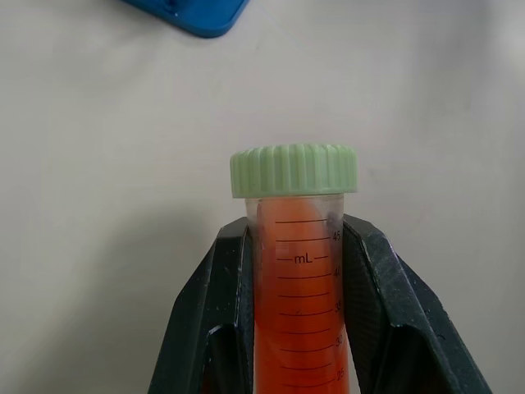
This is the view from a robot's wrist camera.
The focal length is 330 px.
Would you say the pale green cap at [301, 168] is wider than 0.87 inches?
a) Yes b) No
b

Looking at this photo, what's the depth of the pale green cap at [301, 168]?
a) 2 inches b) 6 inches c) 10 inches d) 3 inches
d

